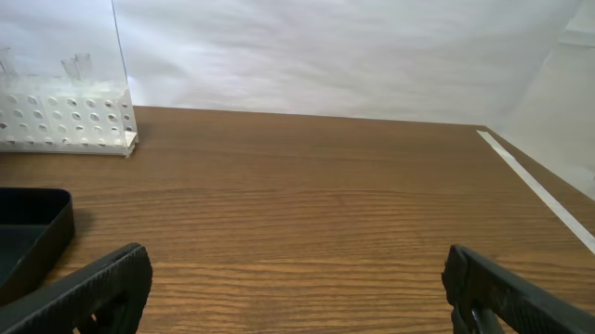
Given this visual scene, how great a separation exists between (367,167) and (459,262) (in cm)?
40.5

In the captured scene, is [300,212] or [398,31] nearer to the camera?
[300,212]

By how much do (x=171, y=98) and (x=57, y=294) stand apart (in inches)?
22.81

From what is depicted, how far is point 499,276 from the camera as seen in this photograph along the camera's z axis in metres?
0.074

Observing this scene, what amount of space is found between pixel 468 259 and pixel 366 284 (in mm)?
229

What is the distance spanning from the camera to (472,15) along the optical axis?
1.844 ft

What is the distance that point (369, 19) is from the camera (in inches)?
21.48

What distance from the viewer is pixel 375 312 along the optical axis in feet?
0.896

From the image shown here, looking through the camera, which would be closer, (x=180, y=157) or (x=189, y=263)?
(x=189, y=263)

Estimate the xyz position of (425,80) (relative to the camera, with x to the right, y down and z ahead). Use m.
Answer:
(0.266, -0.185, 0.623)

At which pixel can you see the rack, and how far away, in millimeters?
(64, 118), 394 millimeters

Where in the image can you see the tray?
[37, 227]

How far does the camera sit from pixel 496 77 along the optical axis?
639 mm

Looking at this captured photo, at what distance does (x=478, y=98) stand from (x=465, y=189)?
0.306 m

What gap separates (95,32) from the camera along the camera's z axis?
0.512 m

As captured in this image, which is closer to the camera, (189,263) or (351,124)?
(189,263)

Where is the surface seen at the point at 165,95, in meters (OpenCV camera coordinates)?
(-0.251, -0.144, 0.581)

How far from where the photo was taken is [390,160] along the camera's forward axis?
0.517m

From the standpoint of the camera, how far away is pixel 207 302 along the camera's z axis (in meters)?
0.262
